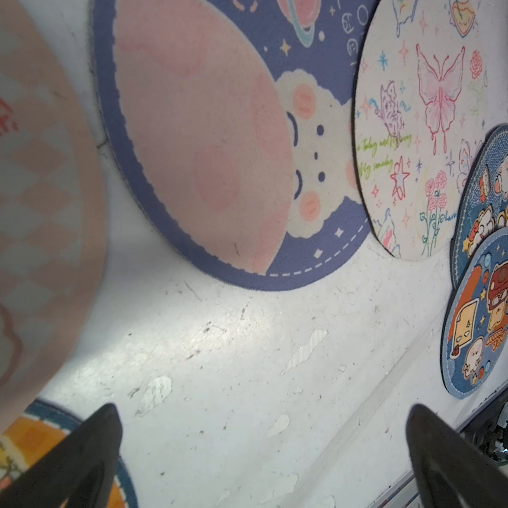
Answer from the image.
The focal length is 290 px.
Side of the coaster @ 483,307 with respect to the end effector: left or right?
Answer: For the coaster @ 483,307, it's right.
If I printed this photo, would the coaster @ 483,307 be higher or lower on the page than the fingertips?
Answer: The coaster @ 483,307 is higher in the photo.
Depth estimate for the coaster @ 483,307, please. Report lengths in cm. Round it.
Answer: Its depth is about 31 centimetres.
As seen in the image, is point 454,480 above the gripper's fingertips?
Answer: No.
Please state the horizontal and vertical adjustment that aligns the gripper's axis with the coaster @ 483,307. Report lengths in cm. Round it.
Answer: It's 23 centimetres right and 10 centimetres down in the gripper's frame.
